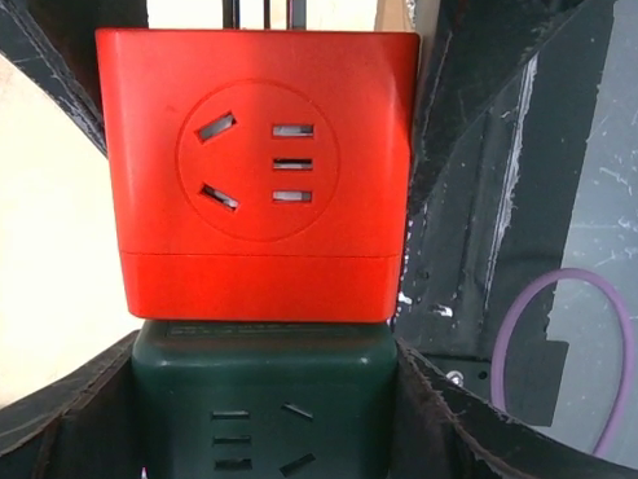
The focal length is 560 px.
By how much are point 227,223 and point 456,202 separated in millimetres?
287

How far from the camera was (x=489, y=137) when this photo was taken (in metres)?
0.366

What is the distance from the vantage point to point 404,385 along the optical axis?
0.383 ft

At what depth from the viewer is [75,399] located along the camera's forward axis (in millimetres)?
94

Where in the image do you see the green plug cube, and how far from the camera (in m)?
(262,458), 0.119 m

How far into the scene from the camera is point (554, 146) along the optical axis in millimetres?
369

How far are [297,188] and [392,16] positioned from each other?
0.290 metres

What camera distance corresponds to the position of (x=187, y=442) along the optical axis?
11.7 cm

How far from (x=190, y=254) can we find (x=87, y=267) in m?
0.273

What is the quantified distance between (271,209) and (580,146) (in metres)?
0.323

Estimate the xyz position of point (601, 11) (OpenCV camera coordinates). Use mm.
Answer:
(177, -143, 356)

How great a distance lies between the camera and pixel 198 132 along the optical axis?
0.104m

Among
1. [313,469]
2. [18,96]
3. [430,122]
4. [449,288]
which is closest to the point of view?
[430,122]

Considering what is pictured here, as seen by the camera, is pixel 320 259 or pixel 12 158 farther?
pixel 12 158

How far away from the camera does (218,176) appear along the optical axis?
0.107 metres

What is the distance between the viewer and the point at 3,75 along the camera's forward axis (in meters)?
0.328

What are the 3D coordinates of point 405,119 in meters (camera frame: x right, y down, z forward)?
(0.016, -0.022, 0.103)

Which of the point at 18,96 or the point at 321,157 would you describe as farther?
the point at 18,96
